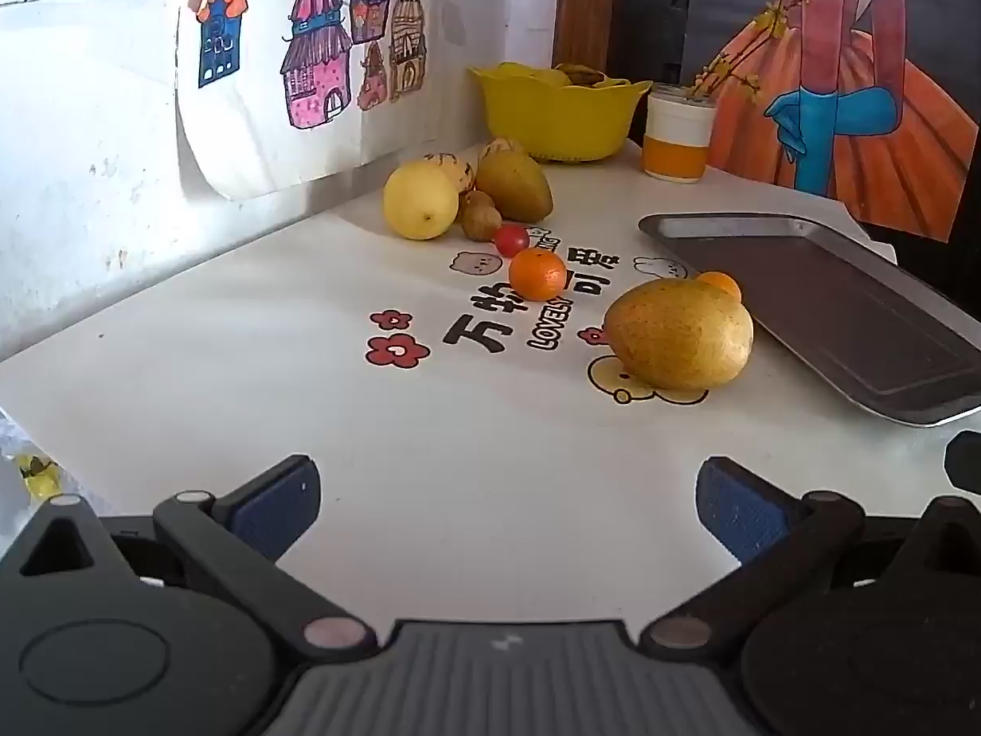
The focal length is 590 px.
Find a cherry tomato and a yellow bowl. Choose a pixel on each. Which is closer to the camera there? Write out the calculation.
Cherry tomato: pixel (510, 231), depth ≈ 39.8 cm
Yellow bowl: pixel (558, 119), depth ≈ 60.6 cm
Comparison: 39.8 < 60.6
Answer: cherry tomato
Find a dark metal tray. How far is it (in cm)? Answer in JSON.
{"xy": [877, 331], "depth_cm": 34.1}
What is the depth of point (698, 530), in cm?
19.0
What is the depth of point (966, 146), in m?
0.814
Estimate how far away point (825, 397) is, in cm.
27.4
